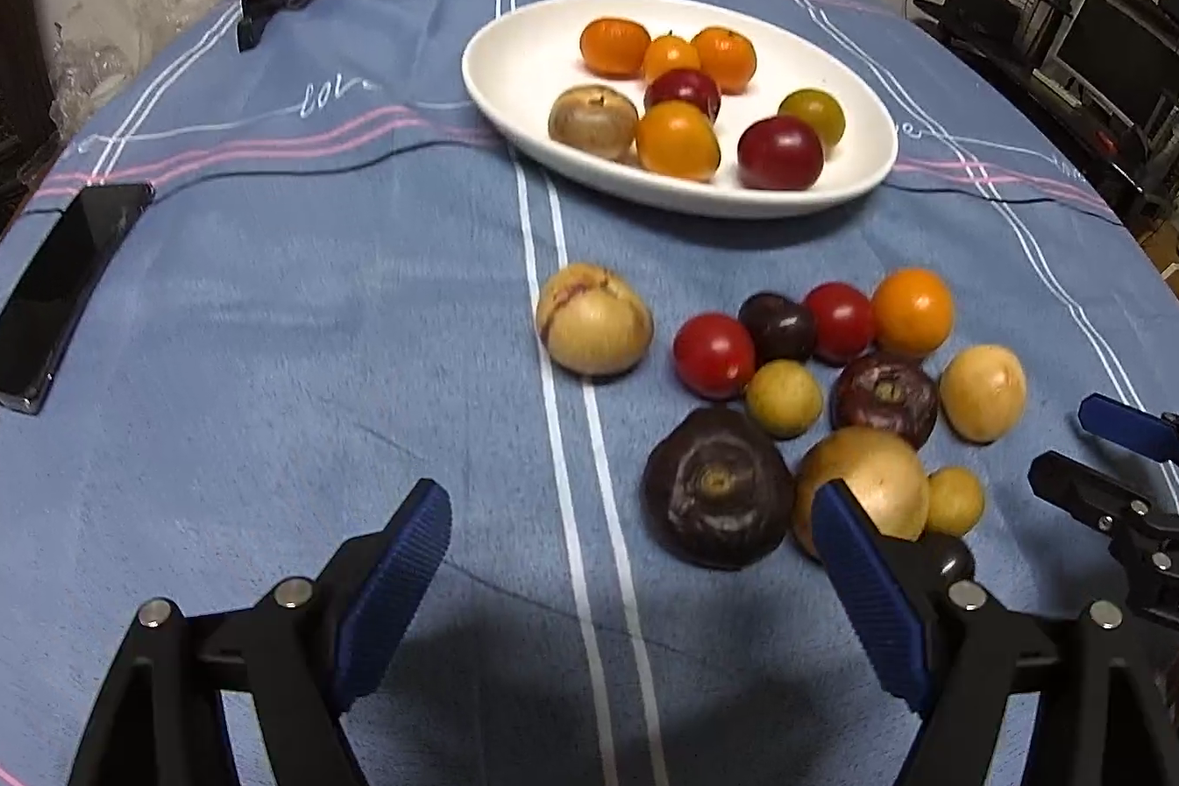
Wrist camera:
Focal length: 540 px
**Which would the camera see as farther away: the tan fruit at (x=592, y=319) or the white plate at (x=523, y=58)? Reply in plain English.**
Between the tan fruit at (x=592, y=319) and the white plate at (x=523, y=58), the more distant from the lens is the white plate.

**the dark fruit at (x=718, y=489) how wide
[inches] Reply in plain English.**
The width across the dark fruit at (x=718, y=489) works out to 1.7 in.

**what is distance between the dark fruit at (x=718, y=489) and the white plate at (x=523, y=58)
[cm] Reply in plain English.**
Between the dark fruit at (x=718, y=489) and the white plate at (x=523, y=58), the distance is 28.0 cm.

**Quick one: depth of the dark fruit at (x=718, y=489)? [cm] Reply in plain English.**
The camera is separated from the dark fruit at (x=718, y=489) by 14.6 cm.

